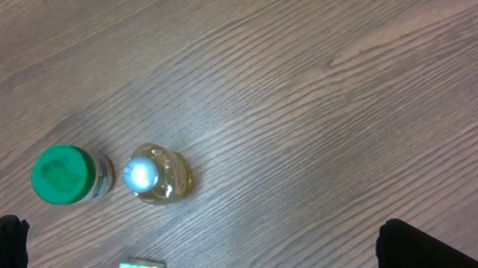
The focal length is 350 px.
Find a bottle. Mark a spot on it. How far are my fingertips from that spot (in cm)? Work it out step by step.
Where the fingertips would meet: pixel (210, 236), depth ≈ 9.5 cm
Bottle: pixel (70, 174), depth ≈ 38.7 cm
Ahead = object depth − fingertip depth = 38.7 − 9.5 = 29.2 cm
Right of the fingertips ≈ -15.5 cm
Down from the fingertips ≈ 3.9 cm
Distance = √(ahead² + right² + down²) = √(29.2² + (-15.5)² + 3.9²) = 33.3 cm
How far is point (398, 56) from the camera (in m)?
0.47
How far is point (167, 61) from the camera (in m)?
0.49
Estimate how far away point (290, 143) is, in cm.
45.8
